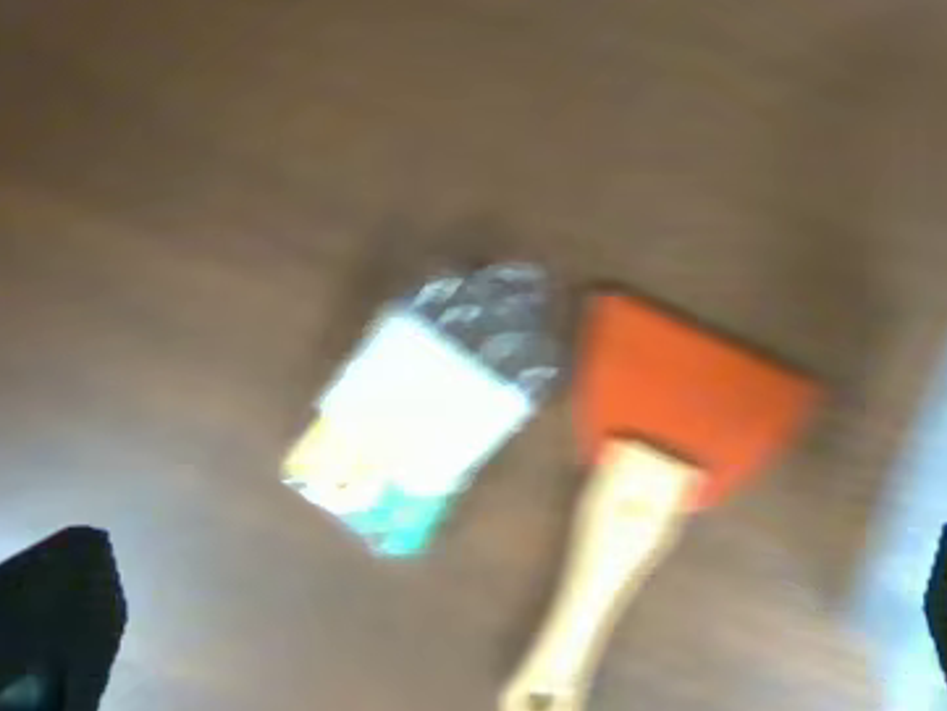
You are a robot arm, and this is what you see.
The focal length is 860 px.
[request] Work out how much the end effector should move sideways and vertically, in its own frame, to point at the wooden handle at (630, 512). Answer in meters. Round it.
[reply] Right: 0.04 m / down: 0.17 m
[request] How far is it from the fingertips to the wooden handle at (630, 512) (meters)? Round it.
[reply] Around 0.26 m
